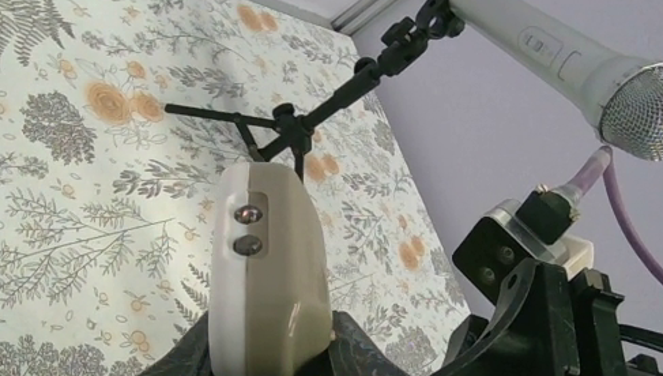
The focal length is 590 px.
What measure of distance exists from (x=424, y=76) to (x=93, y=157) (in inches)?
22.82

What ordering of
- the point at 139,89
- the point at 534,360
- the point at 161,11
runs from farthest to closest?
the point at 161,11
the point at 139,89
the point at 534,360

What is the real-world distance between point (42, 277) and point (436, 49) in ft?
2.236

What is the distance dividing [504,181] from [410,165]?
14.6 cm

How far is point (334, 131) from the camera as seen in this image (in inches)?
30.01

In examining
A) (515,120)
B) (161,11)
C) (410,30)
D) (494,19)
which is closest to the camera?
(494,19)

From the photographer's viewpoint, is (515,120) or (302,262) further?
(515,120)

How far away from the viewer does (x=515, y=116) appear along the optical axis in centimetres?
83.2

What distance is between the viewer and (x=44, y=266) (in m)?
0.368

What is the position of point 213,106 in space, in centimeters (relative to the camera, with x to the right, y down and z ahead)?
(-12.0, -8.0, 59.0)

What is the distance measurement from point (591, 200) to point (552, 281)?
0.600 m

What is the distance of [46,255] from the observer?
1.224 feet

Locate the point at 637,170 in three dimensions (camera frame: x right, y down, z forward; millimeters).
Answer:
(375, -19, 749)

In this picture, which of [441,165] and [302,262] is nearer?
[302,262]

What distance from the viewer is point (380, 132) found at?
0.866 metres

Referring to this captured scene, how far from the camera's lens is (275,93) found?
694mm

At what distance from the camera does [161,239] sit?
0.456 m

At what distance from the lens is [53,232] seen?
386 mm

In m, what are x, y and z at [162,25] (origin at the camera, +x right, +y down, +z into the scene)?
(-0.169, -0.160, 0.589)

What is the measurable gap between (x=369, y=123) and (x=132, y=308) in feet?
1.708

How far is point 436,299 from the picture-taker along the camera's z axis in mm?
770

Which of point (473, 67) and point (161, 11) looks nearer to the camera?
point (161, 11)

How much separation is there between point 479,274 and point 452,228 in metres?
0.592
